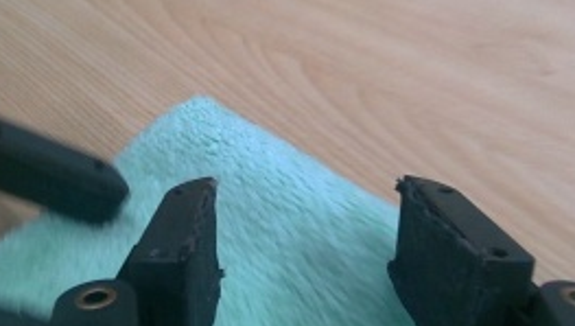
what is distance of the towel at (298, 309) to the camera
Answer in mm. 100 mm
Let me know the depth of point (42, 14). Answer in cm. 26 cm
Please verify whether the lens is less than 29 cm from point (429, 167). yes
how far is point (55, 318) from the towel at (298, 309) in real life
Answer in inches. 2 in
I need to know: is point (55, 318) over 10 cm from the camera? no
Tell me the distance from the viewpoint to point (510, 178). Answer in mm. 162 mm
